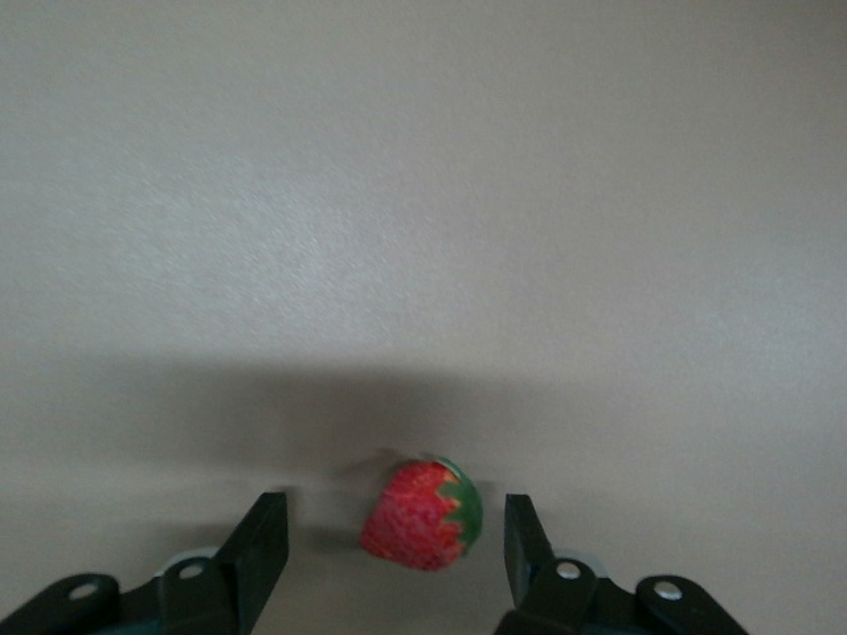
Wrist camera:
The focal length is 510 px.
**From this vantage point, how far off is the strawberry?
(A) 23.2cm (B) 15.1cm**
(B) 15.1cm

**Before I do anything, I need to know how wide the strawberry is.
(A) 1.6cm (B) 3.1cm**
(B) 3.1cm

